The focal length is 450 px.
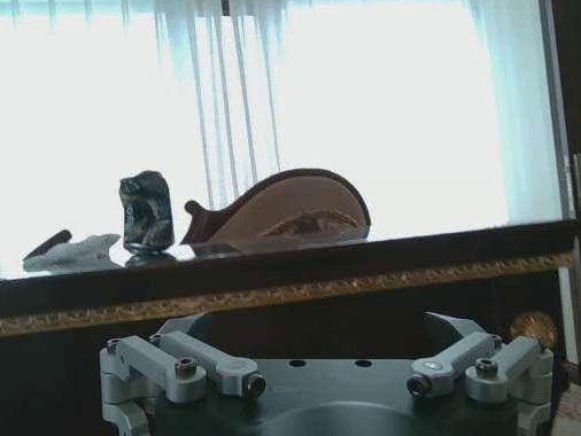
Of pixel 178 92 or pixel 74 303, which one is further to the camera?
pixel 178 92

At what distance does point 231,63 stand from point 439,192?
1490 mm

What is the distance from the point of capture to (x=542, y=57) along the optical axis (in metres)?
1.919

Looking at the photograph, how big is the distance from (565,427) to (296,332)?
1.664 m

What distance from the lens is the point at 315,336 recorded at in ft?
1.237

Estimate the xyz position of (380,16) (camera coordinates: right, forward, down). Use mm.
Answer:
(567, 2796, -1267)

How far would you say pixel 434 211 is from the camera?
2779 mm

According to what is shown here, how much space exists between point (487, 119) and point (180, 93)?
1.919 meters

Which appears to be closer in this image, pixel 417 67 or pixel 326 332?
pixel 326 332

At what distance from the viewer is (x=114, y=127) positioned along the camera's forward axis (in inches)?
99.94

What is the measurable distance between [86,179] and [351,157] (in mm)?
1532

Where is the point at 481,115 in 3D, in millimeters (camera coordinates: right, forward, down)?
(1234, 2862, -664)

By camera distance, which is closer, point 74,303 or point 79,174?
point 74,303

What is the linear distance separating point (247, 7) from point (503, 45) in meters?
1.463

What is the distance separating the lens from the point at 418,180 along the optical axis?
2.774 metres

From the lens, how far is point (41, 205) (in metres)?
2.468

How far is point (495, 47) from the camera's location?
2.252 m

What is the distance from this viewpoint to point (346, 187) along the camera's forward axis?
204.8cm

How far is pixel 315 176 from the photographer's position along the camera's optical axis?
2.050 metres

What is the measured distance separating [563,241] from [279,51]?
8.326 ft

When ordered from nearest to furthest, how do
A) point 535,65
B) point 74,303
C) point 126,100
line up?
1. point 74,303
2. point 535,65
3. point 126,100

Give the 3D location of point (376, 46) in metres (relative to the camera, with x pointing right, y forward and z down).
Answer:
(0.535, 2.783, -1.073)

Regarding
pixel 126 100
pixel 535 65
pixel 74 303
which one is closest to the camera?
pixel 74 303
